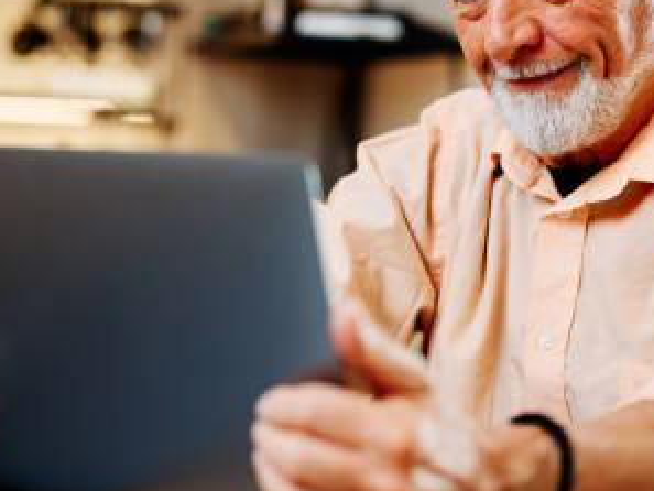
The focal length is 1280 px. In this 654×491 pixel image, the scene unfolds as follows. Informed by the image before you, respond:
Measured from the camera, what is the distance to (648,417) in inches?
36.3

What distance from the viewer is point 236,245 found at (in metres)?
0.77

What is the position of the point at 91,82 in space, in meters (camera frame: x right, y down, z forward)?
(-0.82, -0.57, 4.44)

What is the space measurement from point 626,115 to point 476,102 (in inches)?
9.2

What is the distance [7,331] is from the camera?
0.90 metres

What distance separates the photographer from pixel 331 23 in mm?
4099

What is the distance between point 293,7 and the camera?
4.10 meters

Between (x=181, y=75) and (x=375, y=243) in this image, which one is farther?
(x=181, y=75)

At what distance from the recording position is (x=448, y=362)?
1410 mm

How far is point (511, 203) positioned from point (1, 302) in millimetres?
695

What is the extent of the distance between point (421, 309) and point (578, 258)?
23 centimetres

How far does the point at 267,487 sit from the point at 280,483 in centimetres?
1

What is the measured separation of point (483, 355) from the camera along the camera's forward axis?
139 cm

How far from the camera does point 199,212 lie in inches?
30.7

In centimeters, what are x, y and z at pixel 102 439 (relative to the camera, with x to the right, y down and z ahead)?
(-16, 14, 89)

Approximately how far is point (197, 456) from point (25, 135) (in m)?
3.74

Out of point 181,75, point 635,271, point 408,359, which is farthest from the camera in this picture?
point 181,75

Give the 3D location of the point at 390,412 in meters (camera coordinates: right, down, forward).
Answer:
(0.04, 0.09, 0.71)

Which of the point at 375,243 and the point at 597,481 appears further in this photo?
the point at 375,243

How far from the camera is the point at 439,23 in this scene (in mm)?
4082

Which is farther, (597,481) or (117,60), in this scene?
(117,60)

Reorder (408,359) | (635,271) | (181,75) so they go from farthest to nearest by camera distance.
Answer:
1. (181,75)
2. (635,271)
3. (408,359)

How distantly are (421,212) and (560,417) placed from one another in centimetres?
32
